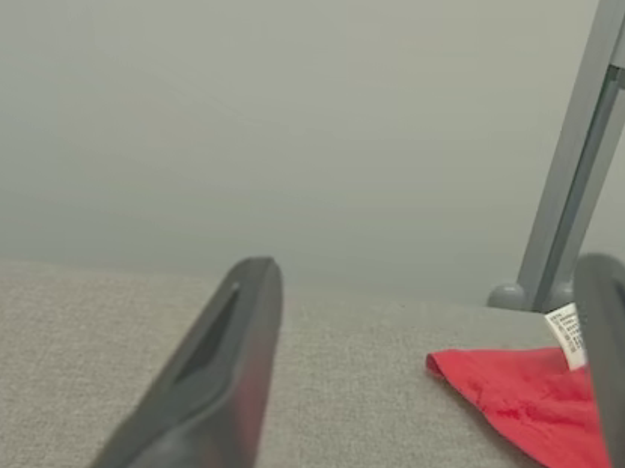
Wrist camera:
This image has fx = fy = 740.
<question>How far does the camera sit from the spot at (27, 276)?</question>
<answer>Maybe 435mm.</answer>
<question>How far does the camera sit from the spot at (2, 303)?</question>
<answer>Maybe 406mm.</answer>
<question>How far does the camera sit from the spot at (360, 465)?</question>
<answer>Maybe 311mm.</answer>
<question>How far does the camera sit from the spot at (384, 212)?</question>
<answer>Maybe 740mm.</answer>
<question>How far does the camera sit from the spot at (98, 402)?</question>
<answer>Maybe 334mm.</answer>
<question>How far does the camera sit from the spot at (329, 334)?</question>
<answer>Maybe 412mm.</answer>
